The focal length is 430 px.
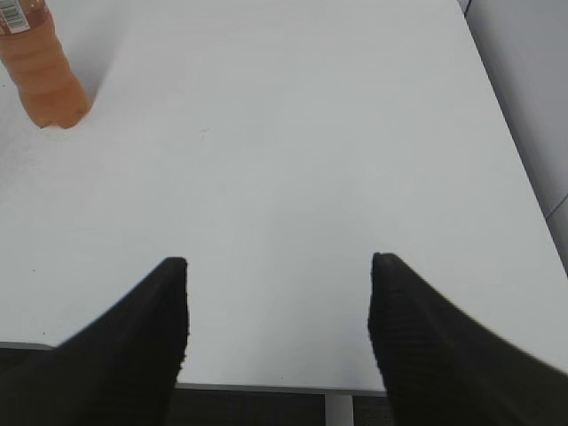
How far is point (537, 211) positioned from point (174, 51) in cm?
42.6

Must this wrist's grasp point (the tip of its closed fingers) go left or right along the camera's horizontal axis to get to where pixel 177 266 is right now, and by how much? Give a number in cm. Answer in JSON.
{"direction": "left", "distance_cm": 2.6}

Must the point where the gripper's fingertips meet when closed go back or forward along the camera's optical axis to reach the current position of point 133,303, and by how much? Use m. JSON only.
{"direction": "back", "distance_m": 0.030}

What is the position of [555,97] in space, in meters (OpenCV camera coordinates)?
(0.294, -0.109, 0.480)

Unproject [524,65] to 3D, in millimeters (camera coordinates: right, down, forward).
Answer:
(288, -159, 530)

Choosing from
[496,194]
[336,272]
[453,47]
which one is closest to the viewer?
[336,272]

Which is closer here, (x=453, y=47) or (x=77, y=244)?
(x=77, y=244)

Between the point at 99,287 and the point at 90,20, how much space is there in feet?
1.188

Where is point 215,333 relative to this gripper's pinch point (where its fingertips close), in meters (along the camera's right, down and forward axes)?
(-0.052, 0.078, 0.209)

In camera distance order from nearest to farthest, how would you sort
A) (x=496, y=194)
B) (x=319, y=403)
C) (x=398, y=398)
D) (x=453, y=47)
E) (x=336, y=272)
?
(x=398, y=398), (x=319, y=403), (x=336, y=272), (x=496, y=194), (x=453, y=47)

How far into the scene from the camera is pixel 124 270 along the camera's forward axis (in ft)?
1.169

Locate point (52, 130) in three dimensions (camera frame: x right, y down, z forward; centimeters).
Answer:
(-23.2, -6.6, 43.7)

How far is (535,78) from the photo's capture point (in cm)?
51.2

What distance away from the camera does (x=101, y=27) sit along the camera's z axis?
1.762 feet

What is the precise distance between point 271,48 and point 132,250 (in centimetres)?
30.0

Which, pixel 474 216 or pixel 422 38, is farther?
pixel 422 38

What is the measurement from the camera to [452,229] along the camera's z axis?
39.4 cm

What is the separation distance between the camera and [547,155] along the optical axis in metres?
0.474

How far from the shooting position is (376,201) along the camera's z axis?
40.7cm

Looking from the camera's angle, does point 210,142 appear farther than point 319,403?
Yes

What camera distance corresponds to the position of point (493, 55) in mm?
589

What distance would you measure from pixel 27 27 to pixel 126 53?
15.3 cm

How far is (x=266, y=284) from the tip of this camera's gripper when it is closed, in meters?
0.239

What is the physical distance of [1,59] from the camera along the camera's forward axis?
377mm

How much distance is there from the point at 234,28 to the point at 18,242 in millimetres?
348

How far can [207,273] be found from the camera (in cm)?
35.8

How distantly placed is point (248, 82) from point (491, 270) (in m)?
0.314
